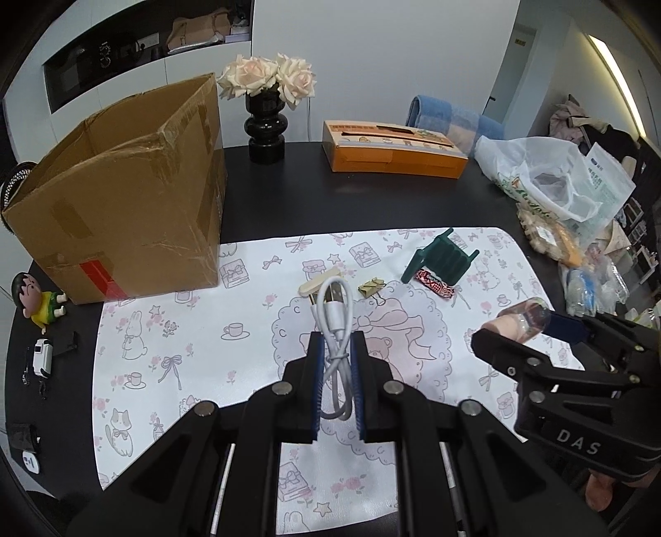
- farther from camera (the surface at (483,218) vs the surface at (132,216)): the surface at (483,218)
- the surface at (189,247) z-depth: 25 centimetres
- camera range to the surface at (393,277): 36 centimetres
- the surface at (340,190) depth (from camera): 46 centimetres
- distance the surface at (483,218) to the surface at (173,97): 66 centimetres
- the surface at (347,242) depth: 39 centimetres
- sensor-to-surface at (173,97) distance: 28 centimetres
